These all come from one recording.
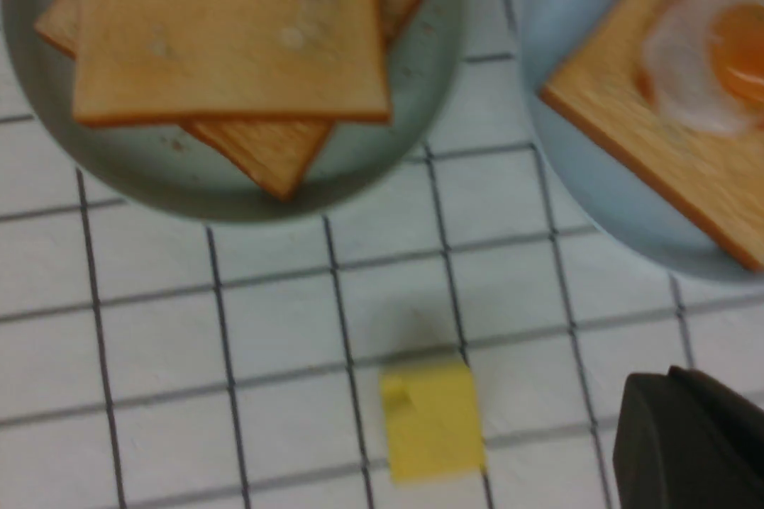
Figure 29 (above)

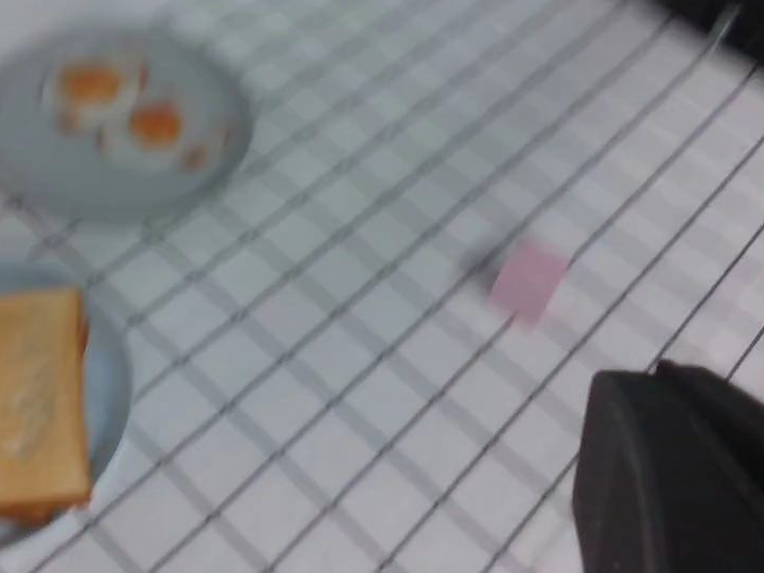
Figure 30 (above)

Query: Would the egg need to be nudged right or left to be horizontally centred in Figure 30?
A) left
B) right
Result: B
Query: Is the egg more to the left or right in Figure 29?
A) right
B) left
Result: A
